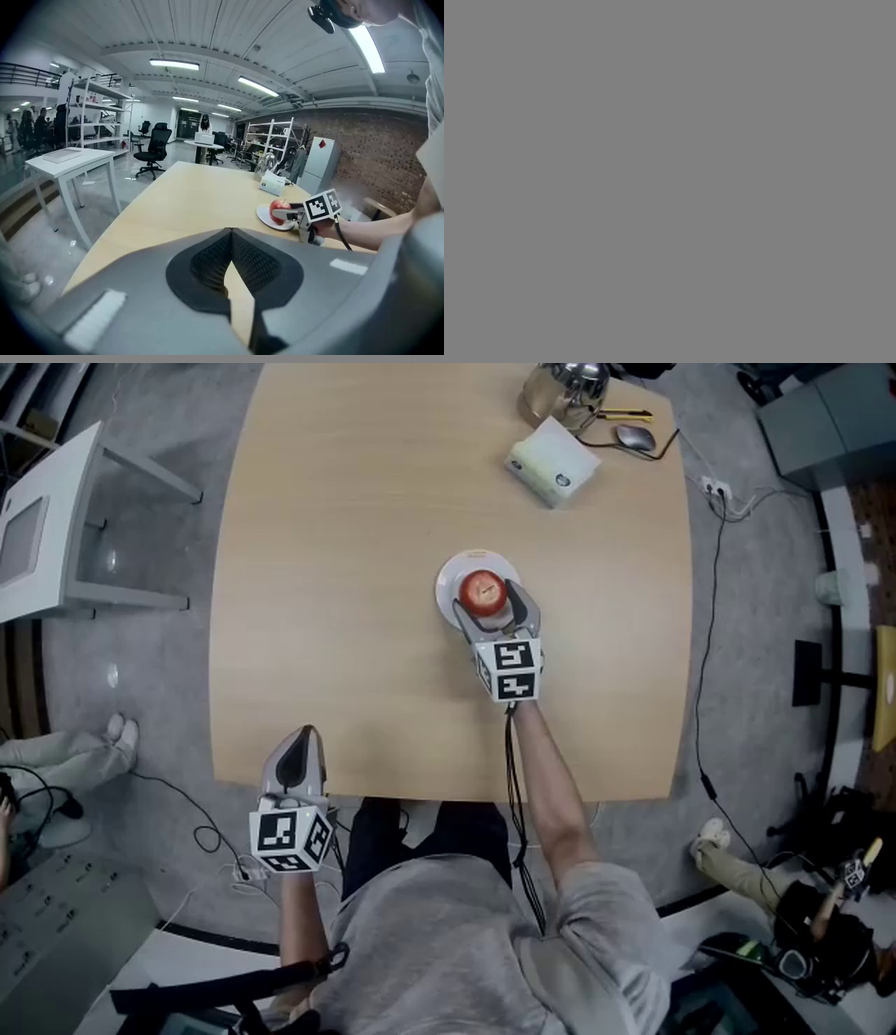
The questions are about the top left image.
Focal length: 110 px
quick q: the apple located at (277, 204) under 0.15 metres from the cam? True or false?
False.

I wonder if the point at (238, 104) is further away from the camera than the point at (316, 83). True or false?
True.

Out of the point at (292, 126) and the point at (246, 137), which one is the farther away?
The point at (246, 137).

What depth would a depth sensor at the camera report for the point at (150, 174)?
2.29 metres.

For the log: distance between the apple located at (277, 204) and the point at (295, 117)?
4.18 metres.

